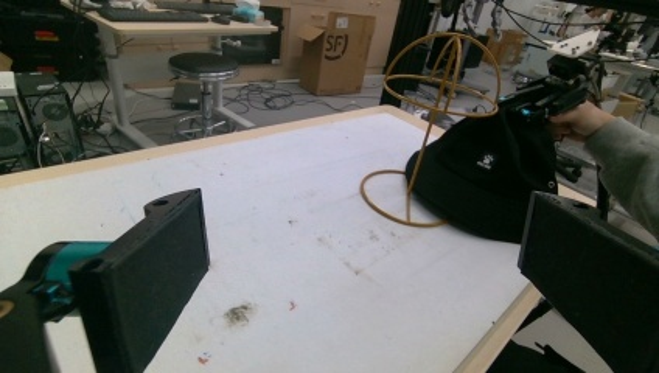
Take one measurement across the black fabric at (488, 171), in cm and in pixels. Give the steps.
Real span ≈ 20.3 cm
Opposite edges: (452, 223), (527, 119)
Span in the image = √((527 - 452)² + (223 - 119)²) = 128 px
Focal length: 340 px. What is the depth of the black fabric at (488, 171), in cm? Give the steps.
Distance from the camera = focal length · real span / span in the image = 340 · 20.3 / 128 = 53.9 cm
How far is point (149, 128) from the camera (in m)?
1.96
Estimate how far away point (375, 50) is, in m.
3.45
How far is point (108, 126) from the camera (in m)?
1.81
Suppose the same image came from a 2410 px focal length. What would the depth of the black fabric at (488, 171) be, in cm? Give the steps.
Distance from the camera = focal length · real span / span in the image = 2410 · 20.3 / 128 = 382.2 cm
